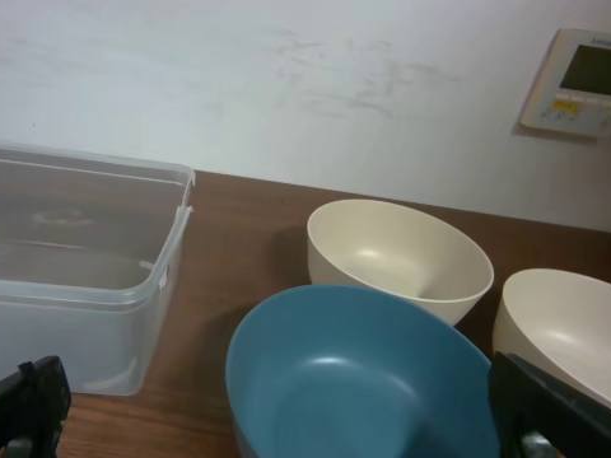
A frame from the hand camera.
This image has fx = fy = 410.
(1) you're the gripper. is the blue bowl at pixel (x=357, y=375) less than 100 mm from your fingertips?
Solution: no
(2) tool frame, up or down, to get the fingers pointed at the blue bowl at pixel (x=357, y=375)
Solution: down
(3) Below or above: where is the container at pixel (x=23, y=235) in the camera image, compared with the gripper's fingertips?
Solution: above
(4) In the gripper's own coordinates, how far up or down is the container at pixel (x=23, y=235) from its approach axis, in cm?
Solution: 10.4 cm down
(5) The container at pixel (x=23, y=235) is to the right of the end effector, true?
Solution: no
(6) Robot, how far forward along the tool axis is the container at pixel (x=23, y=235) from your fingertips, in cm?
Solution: approximately 29.1 cm
